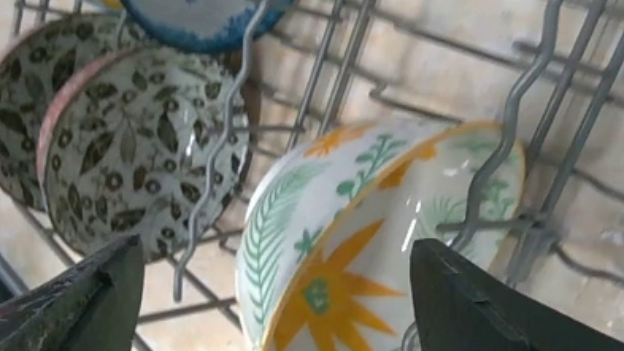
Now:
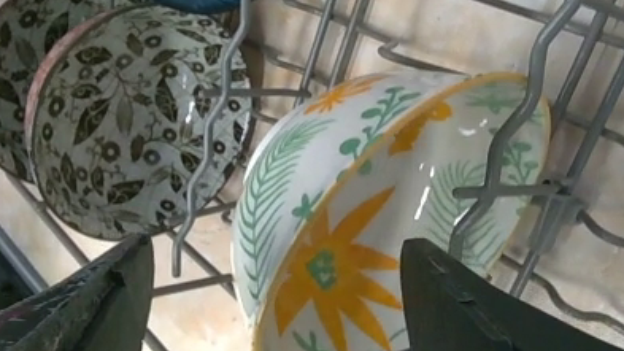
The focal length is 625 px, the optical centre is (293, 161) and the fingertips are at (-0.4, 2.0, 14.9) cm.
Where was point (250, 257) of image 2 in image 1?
[254, 285]
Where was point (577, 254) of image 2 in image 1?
[550, 283]
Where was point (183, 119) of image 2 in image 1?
[183, 151]
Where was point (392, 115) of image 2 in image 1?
[383, 160]
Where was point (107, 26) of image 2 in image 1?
[116, 65]
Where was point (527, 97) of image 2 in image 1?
[503, 143]
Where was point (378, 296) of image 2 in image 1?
[368, 320]
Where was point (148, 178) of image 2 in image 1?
[149, 207]
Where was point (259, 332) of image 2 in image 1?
out of view
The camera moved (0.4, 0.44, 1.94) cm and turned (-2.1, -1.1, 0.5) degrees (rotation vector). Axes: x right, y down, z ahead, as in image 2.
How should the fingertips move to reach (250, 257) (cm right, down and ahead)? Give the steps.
Same point in image 1: (254, 285)
Lens distortion: small, but the point shifts too little to triangulate reliably
Estimated depth ≈ 16.2 cm
Right of the camera = (x - centre x) × depth / focal length = (250 - 293) × 16.2 / 625 = -1.1 cm
Down from the camera = (y - centre y) × depth / focal length = (257 - 161) × 16.2 / 625 = 2.5 cm
Offset = (right, down, depth) - fingertips = (-1.1, 2.5, 16.2) - (-0.4, 2.0, 14.9) = (-0.7, 0.5, 1.3) cm
Between the fingers? maybe
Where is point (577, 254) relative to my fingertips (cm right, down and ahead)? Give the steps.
Same point in image 1: (550, 283)
Lens distortion: small, but the point shifts too little to triangulate reliably
Estimated depth ≈ 22.2 cm
Right of the camera = (x - centre x) × depth / focal length = (577 - 293) × 22.2 / 625 = 10.1 cm
Down from the camera = (y - centre y) × depth / focal length = (254 - 161) × 22.2 / 625 = 3.3 cm
Offset = (right, down, depth) - fingertips = (10.1, 3.3, 22.2) - (-0.4, 2.0, 14.9) = (10.5, 1.3, 7.3) cm
Between the fingers? no
